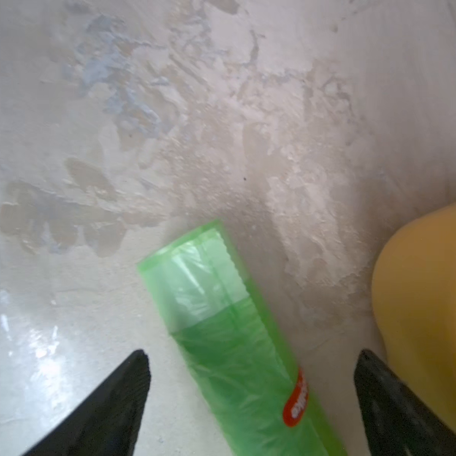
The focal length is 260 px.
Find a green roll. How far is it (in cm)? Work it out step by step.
Location: (227, 335)
Edge pixels: (196, 382), (282, 336)
Size in the image = sqrt((282 - 196)^2 + (382 - 336)^2) = 98 px
Physical size: about 4.1 cm
Distance from the camera = focal length * physical size / size in the image = 260 * 4.1 / 98 = 10.9 cm
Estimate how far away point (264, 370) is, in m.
0.109
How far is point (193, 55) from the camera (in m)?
0.147
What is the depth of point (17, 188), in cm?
12.7
